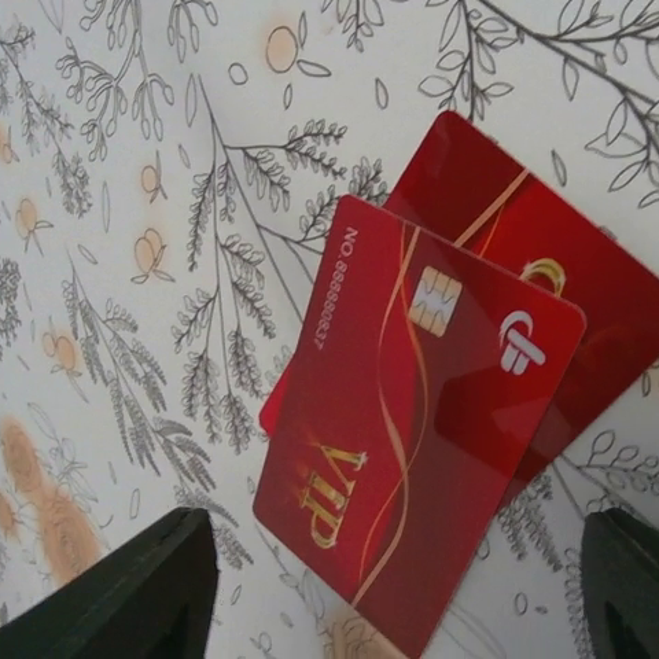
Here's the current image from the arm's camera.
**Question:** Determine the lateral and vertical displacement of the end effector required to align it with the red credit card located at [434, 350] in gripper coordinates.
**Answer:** Move 0.2 in to the right and 0.8 in up.

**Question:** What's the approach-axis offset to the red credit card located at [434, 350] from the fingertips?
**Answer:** 1.1 in ahead.

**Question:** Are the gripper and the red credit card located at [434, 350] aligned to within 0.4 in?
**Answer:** no

